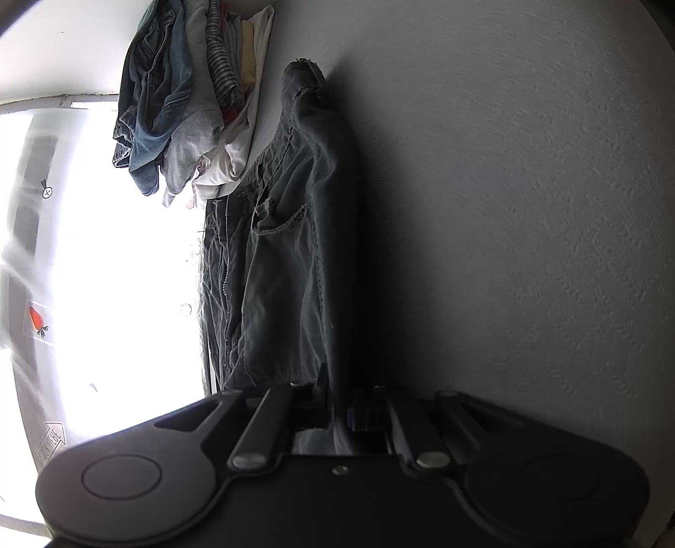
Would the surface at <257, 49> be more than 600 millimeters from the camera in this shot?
no

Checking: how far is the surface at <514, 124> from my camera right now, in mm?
It's about 84 millimeters away.

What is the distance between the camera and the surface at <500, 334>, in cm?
9.4 centimeters.

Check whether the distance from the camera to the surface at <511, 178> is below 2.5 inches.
no

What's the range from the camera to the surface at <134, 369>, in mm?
Maybe 570 millimeters.

